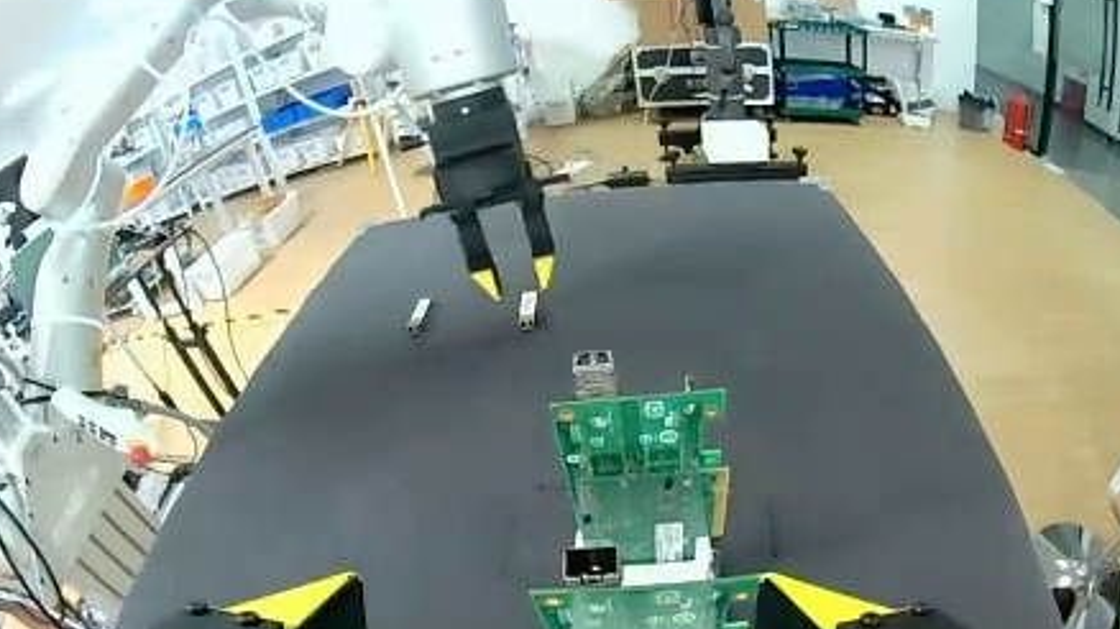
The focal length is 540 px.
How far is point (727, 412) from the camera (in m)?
0.380
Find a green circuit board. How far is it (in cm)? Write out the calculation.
Location: (645, 476)
Edges: (569, 485), (727, 472)
Apparent span = sqrt((727 - 569)**2 + (485 - 472)**2) = 159 px
Physical span ~ 6.7 cm
Distance from the camera = focal length * physical span / apparent span = 540 * 6.7 / 159 = 22.8 cm
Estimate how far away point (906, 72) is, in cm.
308.6
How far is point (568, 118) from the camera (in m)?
3.432
